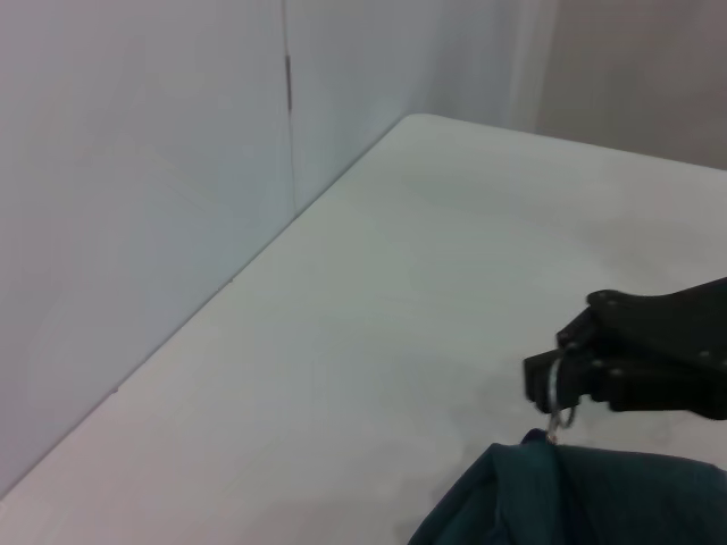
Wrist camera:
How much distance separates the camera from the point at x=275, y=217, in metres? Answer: Close to 0.582 metres.
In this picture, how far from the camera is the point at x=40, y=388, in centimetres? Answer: Its depth is about 38.9 centimetres.
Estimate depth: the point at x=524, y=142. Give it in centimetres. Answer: Somewhere near 74.1 centimetres.
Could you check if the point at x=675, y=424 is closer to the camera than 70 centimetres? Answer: yes
